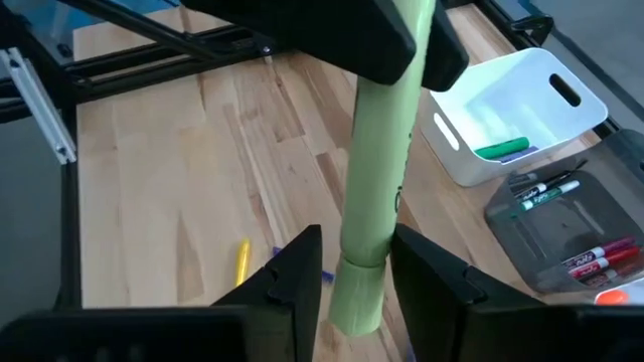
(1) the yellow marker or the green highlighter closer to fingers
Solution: The yellow marker
